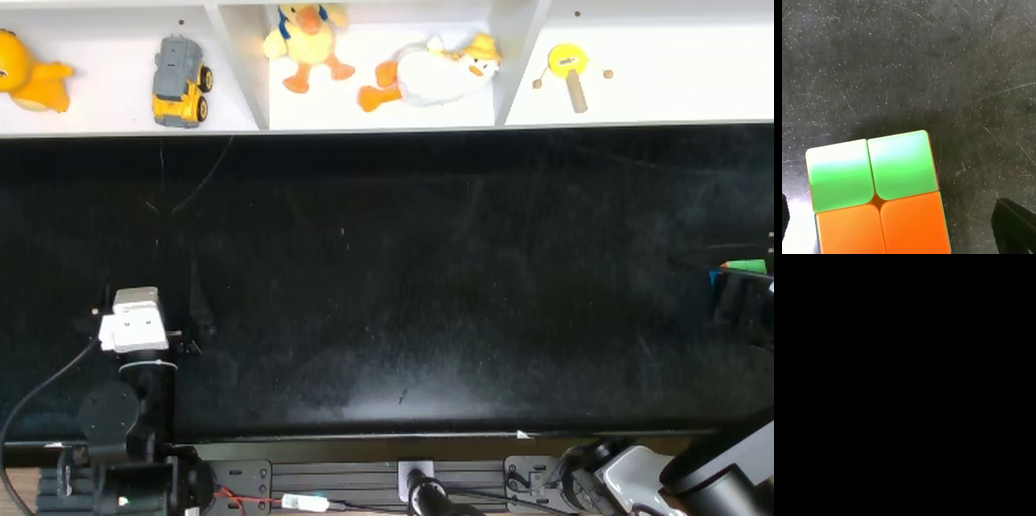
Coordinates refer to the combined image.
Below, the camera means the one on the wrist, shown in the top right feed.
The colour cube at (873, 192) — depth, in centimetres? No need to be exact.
9 centimetres
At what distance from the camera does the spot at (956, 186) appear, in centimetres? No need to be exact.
15 centimetres
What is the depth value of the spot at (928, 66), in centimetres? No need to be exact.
15 centimetres
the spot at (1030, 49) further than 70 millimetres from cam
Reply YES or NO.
YES
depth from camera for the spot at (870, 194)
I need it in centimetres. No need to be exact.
9 centimetres
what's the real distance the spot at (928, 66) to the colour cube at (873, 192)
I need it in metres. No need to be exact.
0.09 metres
